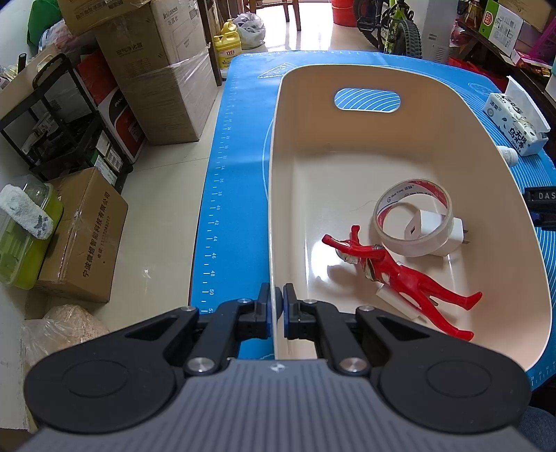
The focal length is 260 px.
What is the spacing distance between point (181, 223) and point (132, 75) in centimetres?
58.7

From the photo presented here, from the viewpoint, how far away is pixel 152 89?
0.780m

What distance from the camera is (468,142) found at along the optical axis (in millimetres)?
212

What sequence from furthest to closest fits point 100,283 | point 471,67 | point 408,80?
point 471,67 > point 100,283 > point 408,80

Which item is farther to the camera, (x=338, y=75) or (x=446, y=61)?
(x=446, y=61)

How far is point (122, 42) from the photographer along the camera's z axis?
575mm

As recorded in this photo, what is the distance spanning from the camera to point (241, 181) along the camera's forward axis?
0.316 metres

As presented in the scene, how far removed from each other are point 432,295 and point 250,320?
0.567ft

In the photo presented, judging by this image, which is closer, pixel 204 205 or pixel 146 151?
pixel 204 205

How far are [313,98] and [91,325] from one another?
2.637ft

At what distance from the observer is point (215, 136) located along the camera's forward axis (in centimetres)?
36.1

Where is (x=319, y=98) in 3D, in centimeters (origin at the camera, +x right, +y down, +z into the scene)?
(4.7, -14.7, 26.6)

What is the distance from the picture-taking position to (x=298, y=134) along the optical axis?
0.968 ft

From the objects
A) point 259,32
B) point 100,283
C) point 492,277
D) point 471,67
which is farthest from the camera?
point 259,32

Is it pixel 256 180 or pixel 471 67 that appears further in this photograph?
pixel 471 67

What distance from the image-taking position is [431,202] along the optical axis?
0.253 m

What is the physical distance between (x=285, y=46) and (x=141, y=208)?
143.9 centimetres

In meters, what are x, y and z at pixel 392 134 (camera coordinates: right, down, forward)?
(0.147, -0.121, 0.298)

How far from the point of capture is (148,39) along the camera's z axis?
0.591m

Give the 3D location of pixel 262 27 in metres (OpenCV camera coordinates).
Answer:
(-0.105, -1.357, 1.370)

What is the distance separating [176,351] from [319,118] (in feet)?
0.944

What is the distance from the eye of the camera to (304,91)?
0.840 ft

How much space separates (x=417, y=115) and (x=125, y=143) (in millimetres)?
1072
